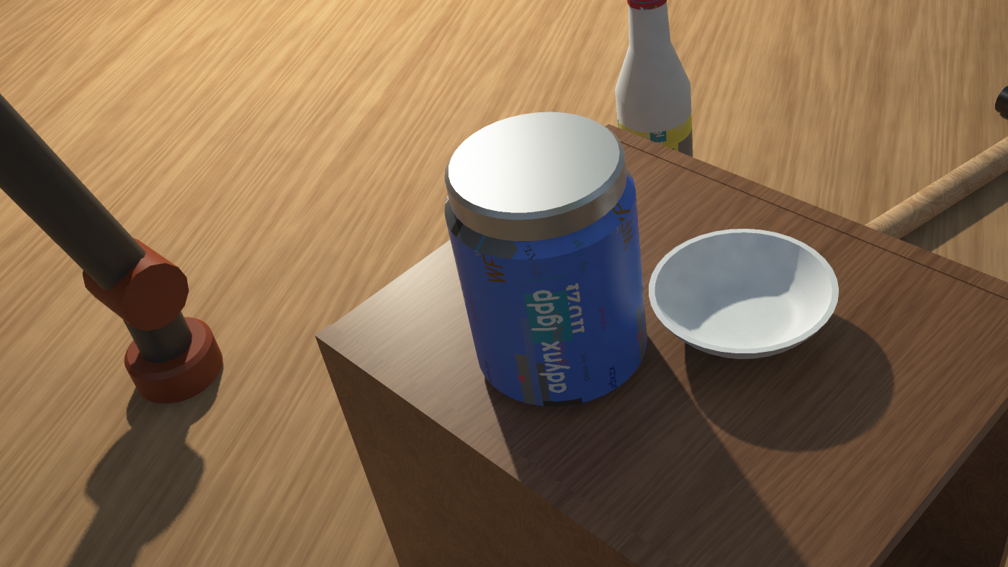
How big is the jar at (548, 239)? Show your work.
True size: about 13.2 cm
Opposite edges: (520, 115), (585, 401)
Apparent size = sqrt((585 - 520)^2 + (401 - 115)^2) = 293 px
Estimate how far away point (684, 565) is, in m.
0.420
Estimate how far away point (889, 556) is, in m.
0.646
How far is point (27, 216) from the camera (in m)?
1.093
